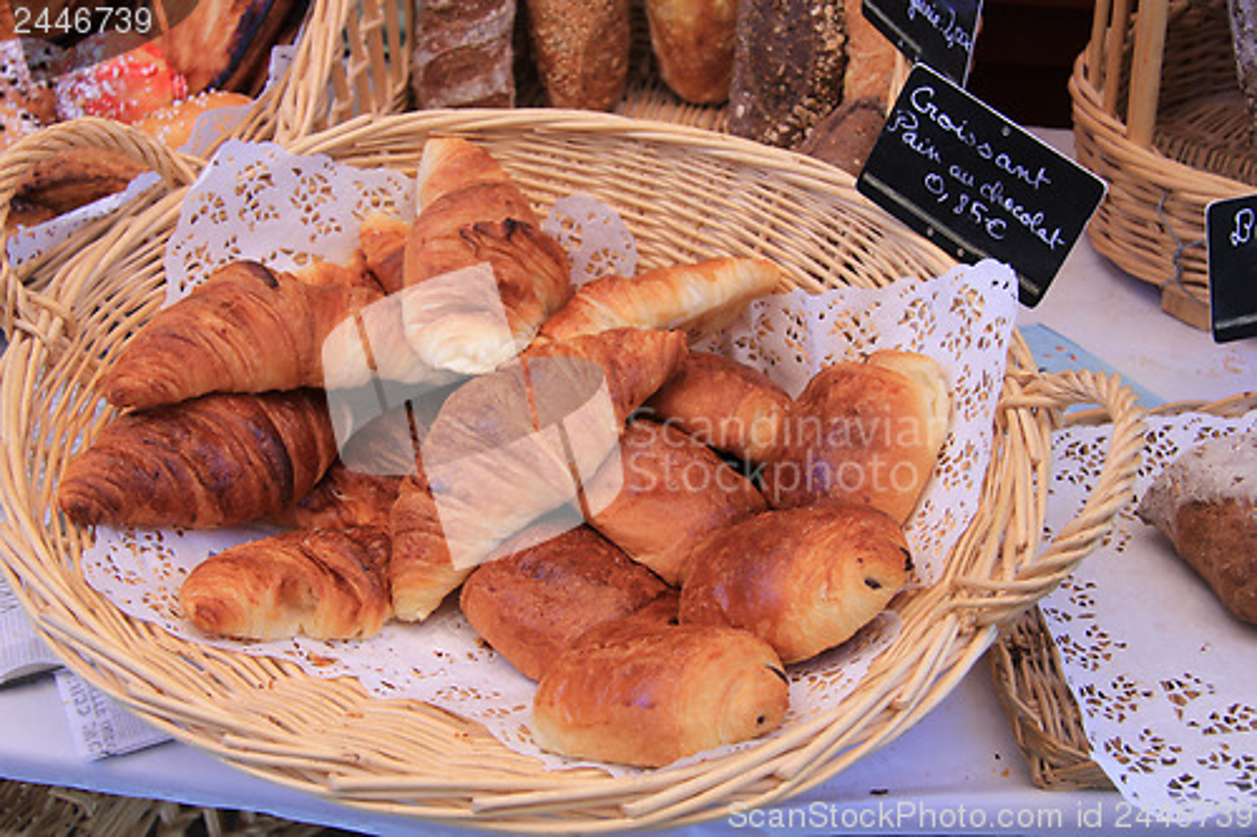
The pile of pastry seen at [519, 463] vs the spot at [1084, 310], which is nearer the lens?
The pile of pastry seen at [519, 463]
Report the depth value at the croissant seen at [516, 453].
71.1 centimeters
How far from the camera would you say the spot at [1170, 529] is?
74.7 centimeters
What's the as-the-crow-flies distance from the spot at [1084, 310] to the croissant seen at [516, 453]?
42.5 centimeters
